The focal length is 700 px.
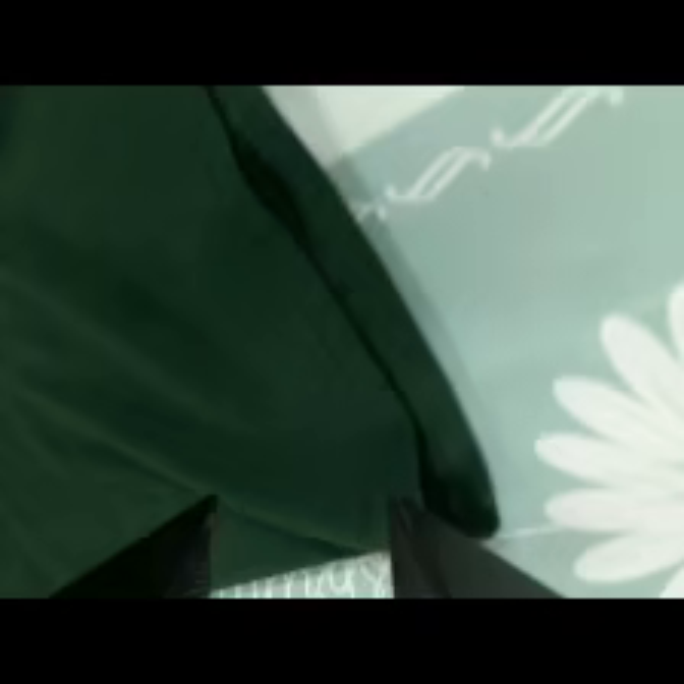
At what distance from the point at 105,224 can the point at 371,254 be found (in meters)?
0.11

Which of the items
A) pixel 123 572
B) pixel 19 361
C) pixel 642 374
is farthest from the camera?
pixel 19 361

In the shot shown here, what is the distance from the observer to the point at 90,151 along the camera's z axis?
263 mm

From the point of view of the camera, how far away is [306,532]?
10.65 inches

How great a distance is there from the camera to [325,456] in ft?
0.85

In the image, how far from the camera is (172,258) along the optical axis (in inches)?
10.37

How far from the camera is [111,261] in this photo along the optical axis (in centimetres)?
28.0

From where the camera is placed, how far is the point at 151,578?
13.8cm

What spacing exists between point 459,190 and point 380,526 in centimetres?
12.1

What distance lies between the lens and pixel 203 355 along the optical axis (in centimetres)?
27.5

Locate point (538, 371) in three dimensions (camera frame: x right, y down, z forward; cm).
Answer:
(7.4, -0.3, 21.5)

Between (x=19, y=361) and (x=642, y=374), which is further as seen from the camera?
(x=19, y=361)

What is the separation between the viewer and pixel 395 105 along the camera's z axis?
0.22 metres

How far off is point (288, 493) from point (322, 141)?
12.9 centimetres

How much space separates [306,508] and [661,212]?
15.5 centimetres

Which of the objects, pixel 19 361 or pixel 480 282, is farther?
pixel 19 361

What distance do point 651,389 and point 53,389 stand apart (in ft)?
0.80

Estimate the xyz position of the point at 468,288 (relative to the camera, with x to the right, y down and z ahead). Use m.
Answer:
(0.054, -0.029, 0.220)

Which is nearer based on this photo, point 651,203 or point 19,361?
point 651,203

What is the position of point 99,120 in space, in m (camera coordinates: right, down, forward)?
(-0.072, -0.095, 0.257)

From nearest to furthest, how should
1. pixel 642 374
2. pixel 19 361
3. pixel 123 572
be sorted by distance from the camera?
pixel 123 572 → pixel 642 374 → pixel 19 361

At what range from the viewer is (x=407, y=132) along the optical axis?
0.22 m

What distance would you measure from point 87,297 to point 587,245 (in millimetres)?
193
